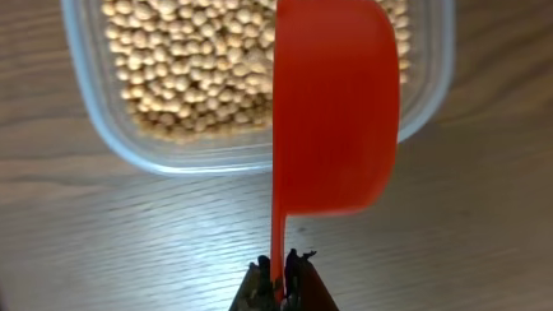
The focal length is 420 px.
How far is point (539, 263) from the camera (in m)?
0.289
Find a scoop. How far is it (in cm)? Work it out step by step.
Pixel: (337, 79)
Opposite edges: (272, 135), (396, 137)
Apparent size = sqrt((396 - 272)^2 + (137 - 135)^2) = 124 px
Actual size: about 3.0 cm
Distance = focal length * actual size / apparent size = 420 * 3.0 / 124 = 10.2 cm
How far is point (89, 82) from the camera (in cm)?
17.6
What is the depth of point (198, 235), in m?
0.275
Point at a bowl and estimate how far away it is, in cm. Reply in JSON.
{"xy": [237, 154], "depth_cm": 19.4}
